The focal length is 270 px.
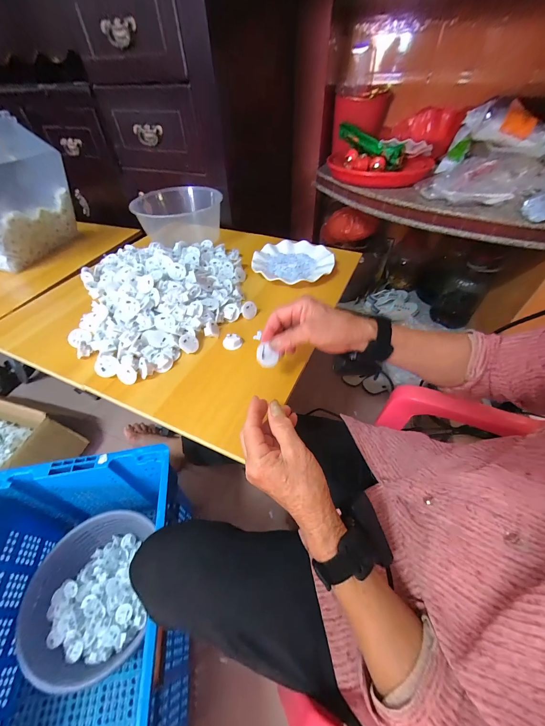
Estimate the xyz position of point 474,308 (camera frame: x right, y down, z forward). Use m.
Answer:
(0.829, -0.225, 1.122)

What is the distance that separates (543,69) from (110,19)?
3.961 ft

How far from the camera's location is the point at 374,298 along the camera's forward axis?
124.6cm

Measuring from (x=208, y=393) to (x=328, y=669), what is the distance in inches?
13.39

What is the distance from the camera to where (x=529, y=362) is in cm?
31.4

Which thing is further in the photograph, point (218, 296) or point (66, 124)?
point (66, 124)

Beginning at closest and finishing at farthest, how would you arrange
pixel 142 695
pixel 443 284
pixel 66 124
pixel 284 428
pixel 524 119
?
pixel 284 428, pixel 142 695, pixel 524 119, pixel 66 124, pixel 443 284

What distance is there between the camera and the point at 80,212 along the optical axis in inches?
42.23

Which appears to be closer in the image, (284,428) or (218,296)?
(284,428)

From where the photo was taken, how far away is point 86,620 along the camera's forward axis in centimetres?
58.9

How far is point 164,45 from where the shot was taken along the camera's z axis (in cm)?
62.1

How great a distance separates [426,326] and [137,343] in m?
1.00

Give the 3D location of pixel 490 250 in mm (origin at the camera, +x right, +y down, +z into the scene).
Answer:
(837, -432, 1049)

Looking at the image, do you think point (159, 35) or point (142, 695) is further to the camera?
point (159, 35)

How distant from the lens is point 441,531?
0.918ft

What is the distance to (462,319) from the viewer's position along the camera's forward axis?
1155 mm

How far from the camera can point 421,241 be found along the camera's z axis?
123.9 centimetres

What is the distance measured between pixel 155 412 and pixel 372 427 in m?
0.37

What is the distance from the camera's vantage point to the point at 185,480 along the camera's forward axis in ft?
2.69

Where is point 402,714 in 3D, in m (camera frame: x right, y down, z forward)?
(0.101, 0.274, 0.212)

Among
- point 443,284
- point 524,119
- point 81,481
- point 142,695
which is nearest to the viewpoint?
point 142,695

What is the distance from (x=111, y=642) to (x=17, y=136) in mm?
1200

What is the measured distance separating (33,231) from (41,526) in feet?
2.57
